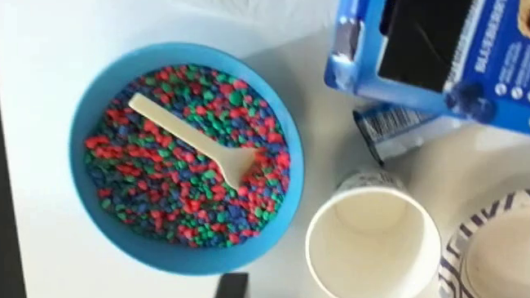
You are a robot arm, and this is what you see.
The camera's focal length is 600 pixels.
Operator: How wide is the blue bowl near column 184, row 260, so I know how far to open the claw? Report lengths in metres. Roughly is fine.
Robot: approx. 0.17 metres
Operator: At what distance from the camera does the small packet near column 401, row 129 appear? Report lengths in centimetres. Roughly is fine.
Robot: approx. 47 centimetres
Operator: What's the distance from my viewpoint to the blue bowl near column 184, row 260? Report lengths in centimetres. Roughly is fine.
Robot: approx. 47 centimetres
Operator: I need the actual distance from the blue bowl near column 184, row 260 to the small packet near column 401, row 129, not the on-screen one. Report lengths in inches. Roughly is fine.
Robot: approx. 8 inches
